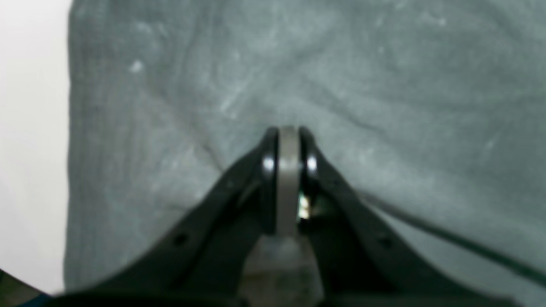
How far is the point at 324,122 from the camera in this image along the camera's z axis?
0.137 metres

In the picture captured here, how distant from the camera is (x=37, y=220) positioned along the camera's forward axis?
0.148 m

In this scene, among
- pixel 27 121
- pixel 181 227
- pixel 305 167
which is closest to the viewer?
pixel 181 227

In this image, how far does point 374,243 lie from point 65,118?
0.150 meters

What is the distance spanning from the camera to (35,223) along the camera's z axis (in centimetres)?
14.9

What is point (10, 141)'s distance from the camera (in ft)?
0.454

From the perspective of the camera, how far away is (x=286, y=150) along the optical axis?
9.9 cm

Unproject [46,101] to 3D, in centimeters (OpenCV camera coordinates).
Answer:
(-11.0, -2.5, 12.9)

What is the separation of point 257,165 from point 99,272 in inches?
4.73

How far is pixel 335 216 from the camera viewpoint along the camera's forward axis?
0.251ft

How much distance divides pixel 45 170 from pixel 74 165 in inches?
0.74

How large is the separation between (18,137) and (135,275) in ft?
0.451

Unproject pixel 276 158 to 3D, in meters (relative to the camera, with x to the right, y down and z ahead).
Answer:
(0.002, 0.002, 0.100)

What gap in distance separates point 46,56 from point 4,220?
0.105m

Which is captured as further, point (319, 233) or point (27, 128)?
point (27, 128)

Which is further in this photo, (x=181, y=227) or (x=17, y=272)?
(x=17, y=272)

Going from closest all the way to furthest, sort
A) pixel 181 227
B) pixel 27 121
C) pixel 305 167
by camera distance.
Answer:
pixel 181 227, pixel 305 167, pixel 27 121

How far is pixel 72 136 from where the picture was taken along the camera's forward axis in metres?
0.132

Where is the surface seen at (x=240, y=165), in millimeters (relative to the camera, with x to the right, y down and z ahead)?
(-12, 5, 97)

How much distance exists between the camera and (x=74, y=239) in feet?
0.470

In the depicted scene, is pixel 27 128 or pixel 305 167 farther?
pixel 27 128

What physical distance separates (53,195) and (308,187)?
0.140 meters

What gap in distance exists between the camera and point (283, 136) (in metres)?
0.104
